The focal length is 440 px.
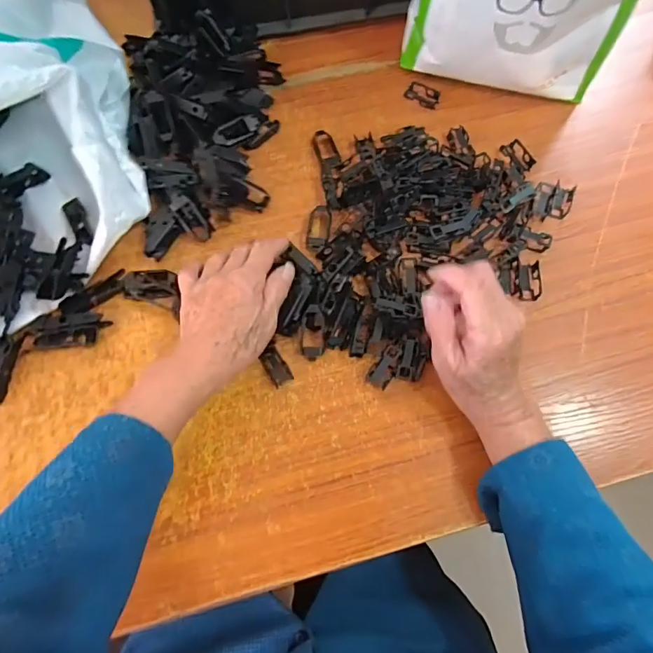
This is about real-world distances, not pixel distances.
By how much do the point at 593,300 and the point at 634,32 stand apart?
1.285 feet

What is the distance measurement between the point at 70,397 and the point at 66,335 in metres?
0.06

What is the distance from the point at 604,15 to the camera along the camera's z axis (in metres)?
0.42

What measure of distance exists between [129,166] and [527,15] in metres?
0.40

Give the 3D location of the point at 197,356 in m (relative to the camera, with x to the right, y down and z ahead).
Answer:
(-0.096, 0.022, 0.332)

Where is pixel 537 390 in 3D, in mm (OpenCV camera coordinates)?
(194, 59, 407)

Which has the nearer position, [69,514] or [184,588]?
[69,514]

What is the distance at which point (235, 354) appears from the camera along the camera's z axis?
342 millimetres

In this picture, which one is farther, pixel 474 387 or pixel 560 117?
pixel 560 117

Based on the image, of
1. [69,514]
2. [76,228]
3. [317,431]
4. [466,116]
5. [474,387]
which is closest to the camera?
[69,514]

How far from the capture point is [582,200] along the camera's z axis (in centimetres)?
47.0

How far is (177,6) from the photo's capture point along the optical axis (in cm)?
49.1

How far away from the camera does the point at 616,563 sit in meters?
0.30

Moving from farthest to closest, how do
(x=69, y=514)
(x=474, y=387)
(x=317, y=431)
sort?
(x=317, y=431) → (x=474, y=387) → (x=69, y=514)

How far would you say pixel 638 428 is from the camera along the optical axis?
391 mm

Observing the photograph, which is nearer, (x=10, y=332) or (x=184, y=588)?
(x=184, y=588)

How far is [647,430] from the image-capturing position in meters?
0.39

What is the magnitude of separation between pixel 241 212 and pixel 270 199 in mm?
34

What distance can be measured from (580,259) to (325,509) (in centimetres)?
34.6

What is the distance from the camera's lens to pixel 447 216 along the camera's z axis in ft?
1.49

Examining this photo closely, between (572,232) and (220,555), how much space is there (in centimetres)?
44.6

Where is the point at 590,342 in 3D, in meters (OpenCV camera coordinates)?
(0.250, 0.016, 0.419)

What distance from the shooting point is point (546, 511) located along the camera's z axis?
0.32 meters
